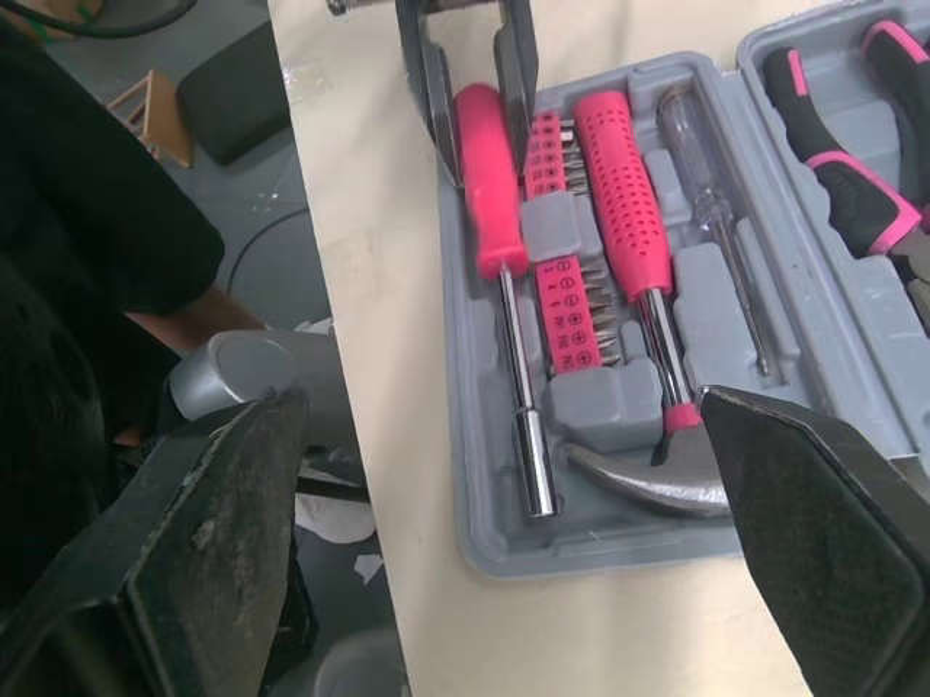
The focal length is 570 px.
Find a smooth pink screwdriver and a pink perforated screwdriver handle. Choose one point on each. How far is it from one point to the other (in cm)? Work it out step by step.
Smooth pink screwdriver: pixel (488, 174), depth ≈ 22.0 cm
Pink perforated screwdriver handle: pixel (634, 235), depth ≈ 20.1 cm
Difference in the image plane ≈ 5.7 cm
Depth difference = 22.0 − 20.1 = 1.9 cm
Straight-line distance = √(difference in the image plane² + depth difference²) = √(5.7² + 1.9²) = 6.0 cm
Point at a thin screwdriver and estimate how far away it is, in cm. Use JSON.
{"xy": [679, 119], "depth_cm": 22.6}
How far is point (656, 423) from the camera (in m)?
0.18
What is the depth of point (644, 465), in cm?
17.9
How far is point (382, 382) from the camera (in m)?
0.23
